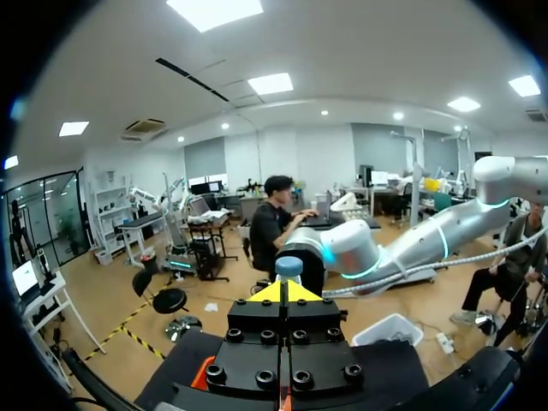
**Question:** What's the camera's distance to point (312, 120)?
1: 2.67 meters 2: 4.18 meters
**Answer:** 2

**Question:** Is point (212, 95) nearer the camera than point (268, 262) is?
1: Yes 2: No
**Answer:** 2

**Question:** which one is more distant point (169, 263) or point (148, 233)
1: point (148, 233) 2: point (169, 263)
**Answer:** 1

**Question:** Compute the depth of point (300, 168) in camera coordinates.
1: 4.85 meters 2: 1.98 meters 3: 3.10 meters
**Answer:** 1

**Question:** how far away is point (373, 177) from the camera in this shot
1: 4.43 meters 2: 7.68 meters 3: 2.56 meters 4: 1.47 meters
**Answer:** 1

**Question:** Kindly provide the distance between point (268, 262) and point (300, 168).
1: 3.75 meters 2: 2.31 meters
**Answer:** 1

